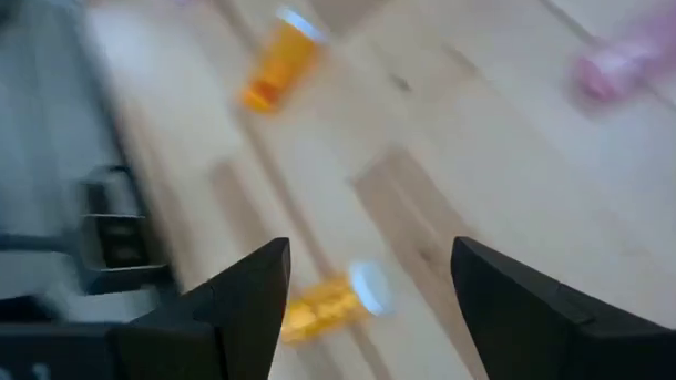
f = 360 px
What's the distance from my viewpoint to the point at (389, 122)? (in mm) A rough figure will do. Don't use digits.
one hundred ninety-eight millimetres

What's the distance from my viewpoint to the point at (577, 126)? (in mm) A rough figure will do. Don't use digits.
one hundred fifty-six millimetres

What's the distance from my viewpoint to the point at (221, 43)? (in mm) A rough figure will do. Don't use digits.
two hundred sixty-nine millimetres

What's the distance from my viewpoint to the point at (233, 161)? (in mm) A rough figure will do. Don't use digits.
two hundred forty-seven millimetres

